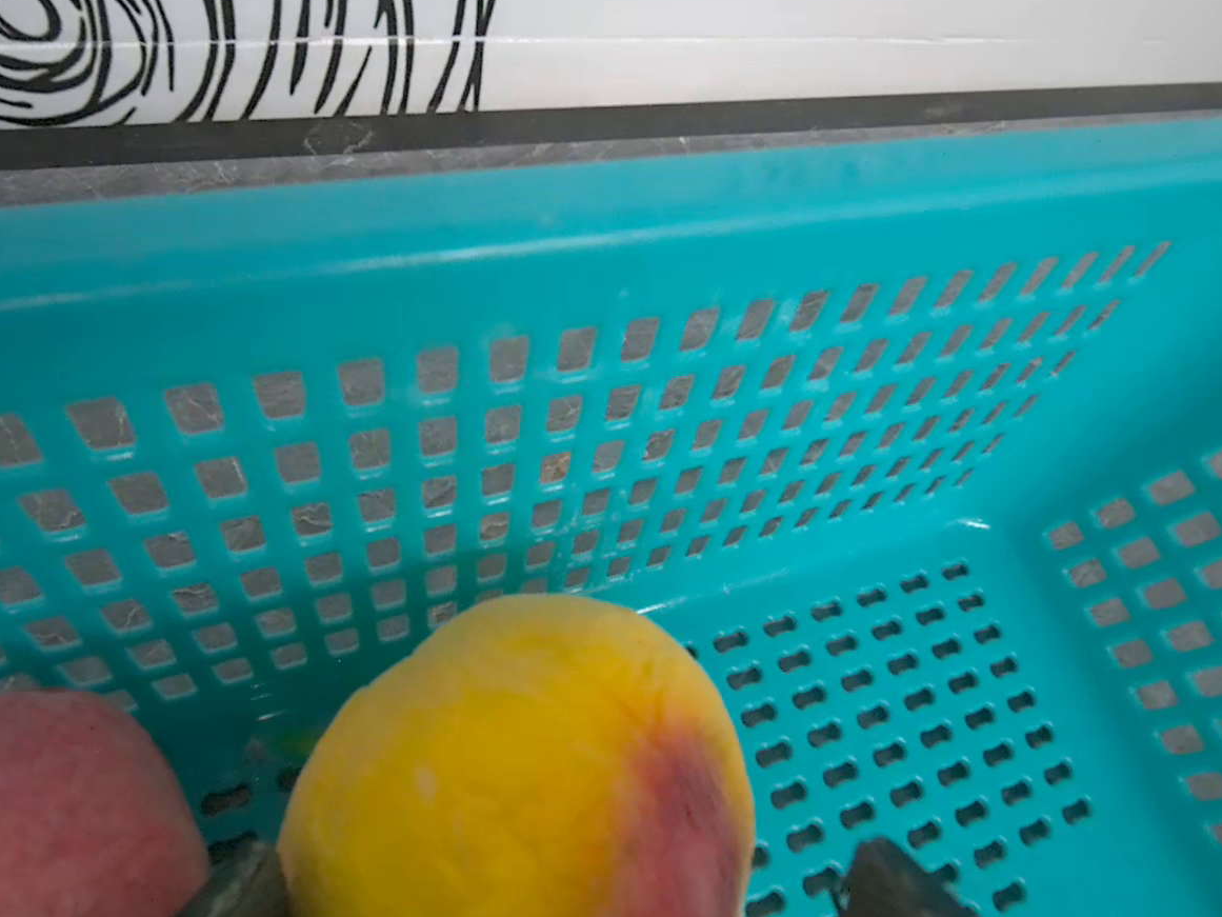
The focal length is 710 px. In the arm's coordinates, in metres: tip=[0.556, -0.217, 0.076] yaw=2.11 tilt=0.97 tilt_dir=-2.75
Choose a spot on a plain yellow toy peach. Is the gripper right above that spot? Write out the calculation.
Plain yellow toy peach: at (518, 830)
Spot straight below the gripper: (564, 872)
Offset right in the image ≈ -0.008 m
Offset up in the image ≈ 0.005 m
Image right, in the arm's axes = (cos(yaw), sin(yaw)) = (cos(2.11), sin(2.11)) = (-0.513, 0.858)
Image up, in the arm's axes = (-sin(yaw), cos(yaw)) = (-0.858, -0.513)
Move = offset right × image right + offset up × image up = -0.008 × (-0.513, 0.858) + 0.005 × (-0.858, -0.513) = (0.000, -0.009) m
Goal = tip + move = (0.556, -0.217) + (0.000, -0.009) = (0.556, -0.226) m
Length of the move = √(0.000² + (-0.009)²) = 0.009 m
Lined up (within 0.02 m)? 0.009 < 0.02, so yes
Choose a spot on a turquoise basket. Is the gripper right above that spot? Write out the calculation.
Turquoise basket: at (1072, 449)
Spot straight below the gripper: (564, 872)
Offset right in the image ≈ 0.146 m
Offset up in the image ≈ 0.093 m
Image right, in the arm's axes = (cos(yaw), sin(yaw)) = (cos(2.11), sin(2.11)) = (-0.513, 0.858)
Image up, in the arm's axes = (-sin(yaw), cos(yaw)) = (-0.858, -0.513)
Move = offset right × image right + offset up × image up = 0.146 × (-0.513, 0.858) + 0.093 × (-0.858, -0.513) = (-0.155, 0.078) m
Goal = tip + move = (0.556, -0.217) + (-0.155, 0.078) = (0.401, -0.139) m
Length of the move = √((-0.155)² + 0.078²) = 0.174 m
Lined up (within 0.02 m)? 0.174 ≥ 0.02, so no
